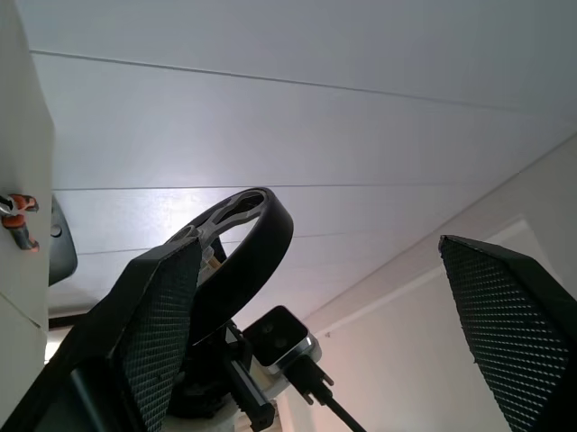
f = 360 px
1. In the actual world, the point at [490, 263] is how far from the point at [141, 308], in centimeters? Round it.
7 centimeters
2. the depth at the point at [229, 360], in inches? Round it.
7 inches
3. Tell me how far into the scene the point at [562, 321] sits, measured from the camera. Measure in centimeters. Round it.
6 centimeters
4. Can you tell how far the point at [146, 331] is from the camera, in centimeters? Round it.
7 centimeters
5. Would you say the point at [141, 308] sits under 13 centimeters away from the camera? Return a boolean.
true
